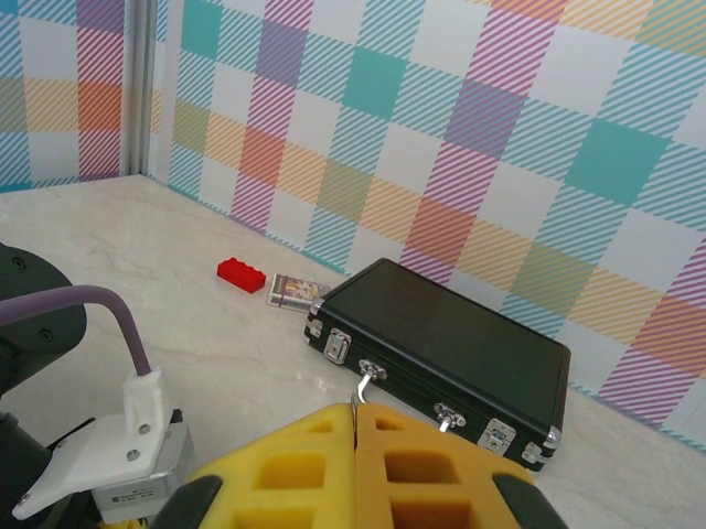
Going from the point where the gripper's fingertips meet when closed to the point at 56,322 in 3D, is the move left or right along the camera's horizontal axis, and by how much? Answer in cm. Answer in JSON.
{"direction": "left", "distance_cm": 14.2}

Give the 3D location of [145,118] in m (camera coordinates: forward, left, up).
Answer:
(0.876, 0.412, 0.301)

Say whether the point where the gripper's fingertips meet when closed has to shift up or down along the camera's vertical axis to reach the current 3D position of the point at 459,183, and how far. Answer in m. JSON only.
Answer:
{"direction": "up", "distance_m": 0.158}

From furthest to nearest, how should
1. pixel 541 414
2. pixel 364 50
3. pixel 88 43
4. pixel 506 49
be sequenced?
pixel 88 43, pixel 364 50, pixel 506 49, pixel 541 414

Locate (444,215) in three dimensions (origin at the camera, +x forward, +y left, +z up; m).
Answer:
(0.666, -0.148, 0.078)

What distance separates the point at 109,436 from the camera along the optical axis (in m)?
0.232

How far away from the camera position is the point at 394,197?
0.695 metres

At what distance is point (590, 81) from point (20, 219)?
31.35 inches

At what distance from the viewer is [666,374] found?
589mm

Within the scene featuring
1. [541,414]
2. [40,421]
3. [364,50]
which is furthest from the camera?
[364,50]

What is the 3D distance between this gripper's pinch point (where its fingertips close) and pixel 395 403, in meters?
0.414

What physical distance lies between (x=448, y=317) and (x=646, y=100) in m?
0.353

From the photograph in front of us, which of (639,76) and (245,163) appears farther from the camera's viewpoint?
(245,163)

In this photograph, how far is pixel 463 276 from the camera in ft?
2.226

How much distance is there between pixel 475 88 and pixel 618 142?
7.64 inches

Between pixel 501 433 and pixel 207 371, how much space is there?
31.0 cm

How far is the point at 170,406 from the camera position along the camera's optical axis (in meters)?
0.248

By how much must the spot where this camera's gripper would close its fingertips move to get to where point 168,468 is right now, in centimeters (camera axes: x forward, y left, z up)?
(12.5, 9.3, -6.8)

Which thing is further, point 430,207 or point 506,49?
point 430,207

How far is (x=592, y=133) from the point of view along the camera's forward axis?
21.59 inches

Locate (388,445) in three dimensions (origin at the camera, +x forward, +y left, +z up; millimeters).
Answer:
(72, -7, -30)

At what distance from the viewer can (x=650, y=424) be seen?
61.7 cm

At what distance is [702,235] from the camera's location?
52.8 centimetres

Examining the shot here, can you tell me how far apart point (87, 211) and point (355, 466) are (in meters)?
0.767

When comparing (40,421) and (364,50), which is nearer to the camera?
(40,421)

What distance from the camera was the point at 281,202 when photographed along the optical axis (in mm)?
795

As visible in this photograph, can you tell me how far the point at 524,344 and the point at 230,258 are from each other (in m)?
0.421
